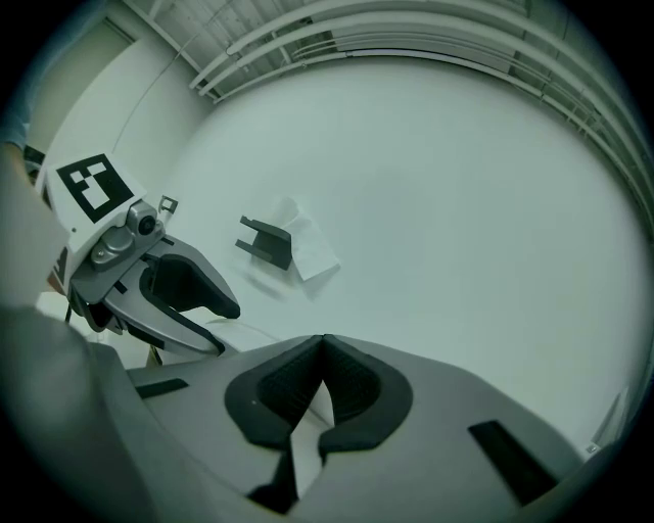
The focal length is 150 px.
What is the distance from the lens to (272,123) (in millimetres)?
679

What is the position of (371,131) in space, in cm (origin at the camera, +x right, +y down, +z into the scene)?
(17.1, -47.3, 46.5)

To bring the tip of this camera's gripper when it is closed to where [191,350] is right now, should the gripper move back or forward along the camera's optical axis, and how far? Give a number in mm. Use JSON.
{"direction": "back", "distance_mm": 25}

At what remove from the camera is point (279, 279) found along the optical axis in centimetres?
44.6

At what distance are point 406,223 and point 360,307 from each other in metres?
0.245

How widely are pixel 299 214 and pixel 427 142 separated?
495 mm

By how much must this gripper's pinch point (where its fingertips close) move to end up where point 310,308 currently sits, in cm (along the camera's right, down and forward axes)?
(-3.2, 7.9, 29.3)

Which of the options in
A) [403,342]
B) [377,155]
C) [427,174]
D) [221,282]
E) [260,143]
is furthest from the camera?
[260,143]

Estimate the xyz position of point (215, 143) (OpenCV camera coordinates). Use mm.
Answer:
(-859, -906, 893)

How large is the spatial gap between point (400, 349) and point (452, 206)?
0.390 metres

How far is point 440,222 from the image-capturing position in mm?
340

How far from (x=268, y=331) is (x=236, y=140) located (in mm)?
1100

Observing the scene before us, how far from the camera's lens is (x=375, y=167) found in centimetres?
42.8

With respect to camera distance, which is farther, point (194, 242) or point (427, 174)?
point (194, 242)

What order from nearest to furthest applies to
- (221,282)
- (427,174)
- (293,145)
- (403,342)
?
(221,282) < (403,342) < (427,174) < (293,145)

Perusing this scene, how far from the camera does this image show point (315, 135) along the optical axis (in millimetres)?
542

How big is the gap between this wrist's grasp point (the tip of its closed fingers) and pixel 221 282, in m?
0.114

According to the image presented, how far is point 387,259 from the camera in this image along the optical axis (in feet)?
1.197

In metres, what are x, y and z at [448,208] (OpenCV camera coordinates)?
(0.328, -0.134, 0.340)

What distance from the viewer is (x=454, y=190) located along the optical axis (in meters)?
0.341

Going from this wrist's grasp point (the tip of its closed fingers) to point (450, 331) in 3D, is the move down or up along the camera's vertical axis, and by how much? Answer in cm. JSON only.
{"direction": "down", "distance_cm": 11.5}

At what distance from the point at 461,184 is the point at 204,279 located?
0.603 m

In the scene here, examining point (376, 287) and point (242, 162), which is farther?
point (242, 162)

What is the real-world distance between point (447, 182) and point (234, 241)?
73.9 cm

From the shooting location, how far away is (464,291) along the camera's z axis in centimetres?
29.1

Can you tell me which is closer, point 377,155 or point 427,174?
point 427,174

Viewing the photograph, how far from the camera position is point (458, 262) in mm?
309
